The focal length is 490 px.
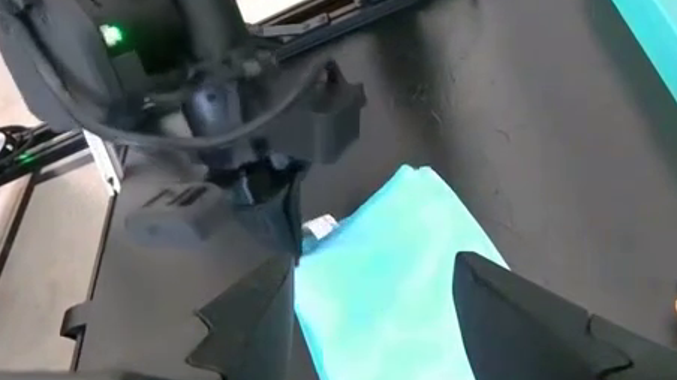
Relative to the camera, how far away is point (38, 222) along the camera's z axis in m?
2.196

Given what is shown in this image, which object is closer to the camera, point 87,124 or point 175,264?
point 87,124

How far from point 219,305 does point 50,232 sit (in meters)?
2.402

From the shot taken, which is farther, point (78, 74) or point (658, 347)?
point (78, 74)

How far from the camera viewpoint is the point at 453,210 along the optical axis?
0.373 metres

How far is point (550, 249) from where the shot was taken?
33.0 centimetres

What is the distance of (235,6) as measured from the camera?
0.270m

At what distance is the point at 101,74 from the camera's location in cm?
20.5

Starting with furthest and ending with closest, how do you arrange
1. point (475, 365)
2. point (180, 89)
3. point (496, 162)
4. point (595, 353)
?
1. point (496, 162)
2. point (180, 89)
3. point (475, 365)
4. point (595, 353)

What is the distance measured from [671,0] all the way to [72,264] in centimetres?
209.2

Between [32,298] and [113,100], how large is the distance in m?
2.116

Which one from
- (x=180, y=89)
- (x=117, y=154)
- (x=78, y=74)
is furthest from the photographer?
(x=117, y=154)

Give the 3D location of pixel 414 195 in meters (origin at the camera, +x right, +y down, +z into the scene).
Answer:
(0.060, 0.004, 0.392)

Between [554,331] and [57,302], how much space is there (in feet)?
7.022

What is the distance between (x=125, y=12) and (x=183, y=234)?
0.354 feet

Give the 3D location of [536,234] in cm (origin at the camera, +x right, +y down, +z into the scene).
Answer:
(13.8, 3.1, 34.0)

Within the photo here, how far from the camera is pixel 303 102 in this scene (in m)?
0.267

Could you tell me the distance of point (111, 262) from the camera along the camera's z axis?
502mm

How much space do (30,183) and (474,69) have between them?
8.492ft

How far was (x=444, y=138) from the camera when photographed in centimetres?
41.6

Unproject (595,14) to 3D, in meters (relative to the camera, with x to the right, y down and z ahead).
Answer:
(0.222, -0.152, 0.422)

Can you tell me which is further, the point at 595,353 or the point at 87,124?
the point at 87,124

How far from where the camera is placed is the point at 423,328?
0.334 m
